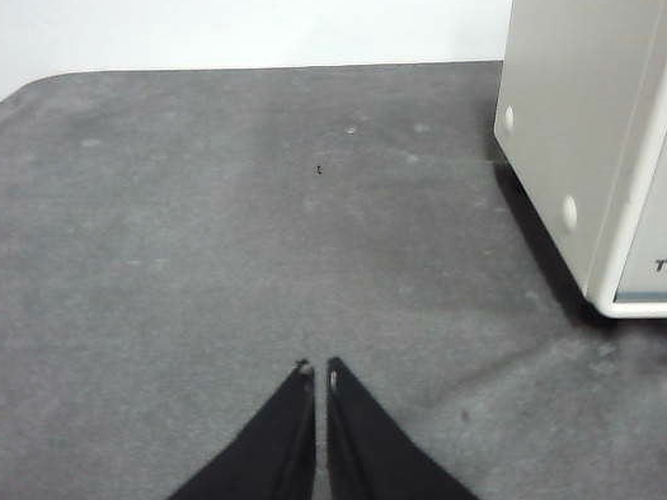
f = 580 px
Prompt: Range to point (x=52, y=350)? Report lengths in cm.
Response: 29.7 cm

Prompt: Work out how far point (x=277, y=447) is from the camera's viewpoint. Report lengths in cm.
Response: 8.5 cm

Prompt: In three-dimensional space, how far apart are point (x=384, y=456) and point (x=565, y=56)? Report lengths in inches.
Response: 10.5 in

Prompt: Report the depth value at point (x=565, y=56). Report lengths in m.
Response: 0.291 m

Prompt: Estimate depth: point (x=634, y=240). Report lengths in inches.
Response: 9.8 in

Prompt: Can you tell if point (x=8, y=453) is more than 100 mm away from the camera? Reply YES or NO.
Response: YES

